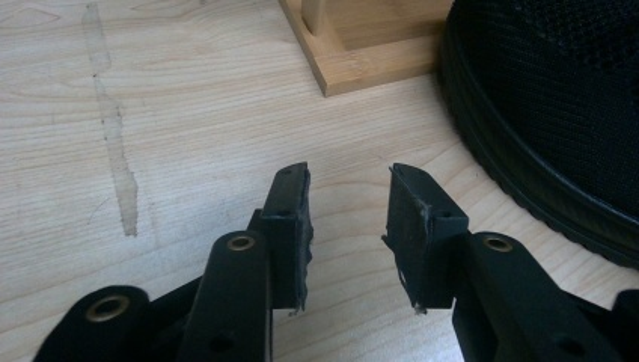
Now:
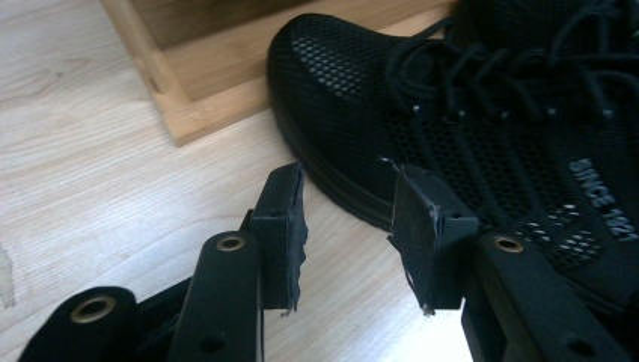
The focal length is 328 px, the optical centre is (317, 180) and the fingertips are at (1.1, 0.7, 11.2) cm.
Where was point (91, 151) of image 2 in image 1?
[229, 84]
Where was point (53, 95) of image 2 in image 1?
[194, 21]
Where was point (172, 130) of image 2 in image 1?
[325, 75]
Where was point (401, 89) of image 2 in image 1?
out of view
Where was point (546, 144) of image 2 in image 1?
out of view
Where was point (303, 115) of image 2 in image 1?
[502, 76]
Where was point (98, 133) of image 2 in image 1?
[239, 66]
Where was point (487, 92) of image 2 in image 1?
out of view
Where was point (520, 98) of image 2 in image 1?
out of view
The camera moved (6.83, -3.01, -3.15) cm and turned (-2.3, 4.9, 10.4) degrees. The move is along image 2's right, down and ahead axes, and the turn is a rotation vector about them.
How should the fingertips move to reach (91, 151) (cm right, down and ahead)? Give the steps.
Match in image 1: (229, 84)
Lens distortion: small
With the camera's turn undone = (229, 84) rotated by (2.3, -4.9, -10.4) degrees = (179, 87)
Shift in x = 179 − 91 = 88 px
Pixels from centre = 179 − 317 = -138 px
Depth = (focal length × move right − pixels from centre × move ahead) ÷ shift = (328 × 6.83 − (-138) × (-3.15)) ÷ 88 = (2240.24 − 434.7) ÷ 88 = 1805.54 ÷ 88 = 20.5 cm
Right of the camera ≈ -14.3 cm
Down from the camera ≈ -1.8 cm
Offset = (right, down, depth) − fingertips = (-14.3, -1.8, 20.5) − (1.1, 0.7, 11.2) = (-15.4, -2.5, 9.3) cm
Is that point where the fingertips would close? no
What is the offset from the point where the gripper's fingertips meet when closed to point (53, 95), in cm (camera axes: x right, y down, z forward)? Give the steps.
Match in image 1: (194, 21)
Lens distortion: small
With the camera's turn undone = (194, 21) rotated by (2.3, -4.9, -10.4) degrees = (128, 27)
Shift in x = 128 − 53 = 75 px
Pixels from centre = 128 − 317 = -189 px
Depth = (focal length × move right − pixels from centre × move ahead) ÷ shift = (328 × 6.83 − (-189) × (-3.15)) ÷ 75 = (2240.24 − 595.35) ÷ 75 = 1644.89 ÷ 75 = 21.9 cm
Right of the camera ≈ -17.9 cm
Down from the camera ≈ -5.7 cm
Offset = (right, down, depth) − fingertips = (-17.9, -5.7, 21.9) − (1.1, 0.7, 11.2) = (-19.0, -6.4, 10.7) cm
Is that point where the fingertips would close? no
